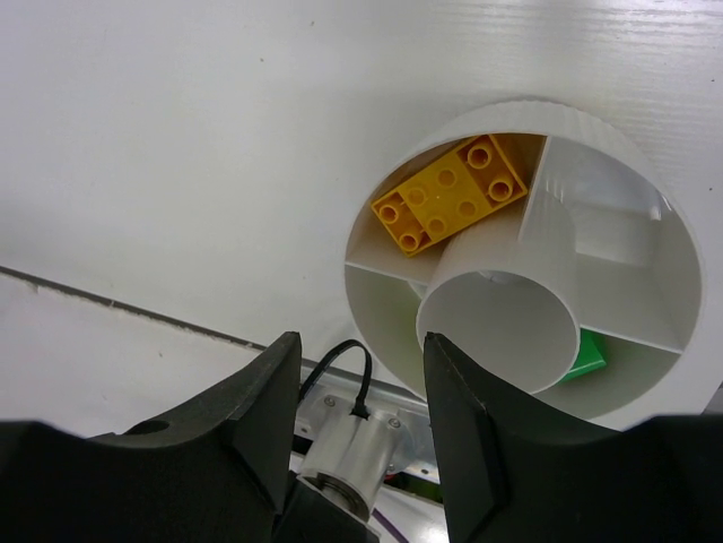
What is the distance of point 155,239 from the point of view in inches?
15.19

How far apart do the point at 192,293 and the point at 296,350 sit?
0.302 meters

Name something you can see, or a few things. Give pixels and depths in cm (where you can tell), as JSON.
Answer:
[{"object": "dish", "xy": [508, 110]}, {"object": "yellow brick", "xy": [452, 192], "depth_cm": 19.2}, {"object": "green brick", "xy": [588, 354], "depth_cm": 21.6}]

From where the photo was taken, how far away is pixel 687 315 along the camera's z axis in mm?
176

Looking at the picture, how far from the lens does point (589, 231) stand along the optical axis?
233 mm

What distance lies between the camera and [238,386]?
97mm

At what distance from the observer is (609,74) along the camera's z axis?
217mm

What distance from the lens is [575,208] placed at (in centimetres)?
23.0

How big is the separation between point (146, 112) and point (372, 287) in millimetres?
226

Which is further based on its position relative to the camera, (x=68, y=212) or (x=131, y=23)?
(x=68, y=212)

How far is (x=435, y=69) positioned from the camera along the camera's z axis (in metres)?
0.243

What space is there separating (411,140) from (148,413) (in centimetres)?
45.9

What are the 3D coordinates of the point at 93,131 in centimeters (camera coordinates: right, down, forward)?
(-22.0, -11.6, 35.0)

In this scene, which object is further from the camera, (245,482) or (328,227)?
(328,227)

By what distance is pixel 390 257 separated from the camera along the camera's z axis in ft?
0.702

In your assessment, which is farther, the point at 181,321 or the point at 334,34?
the point at 181,321

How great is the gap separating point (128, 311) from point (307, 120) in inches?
11.62

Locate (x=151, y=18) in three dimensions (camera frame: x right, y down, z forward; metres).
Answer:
(-0.142, -0.168, 0.286)
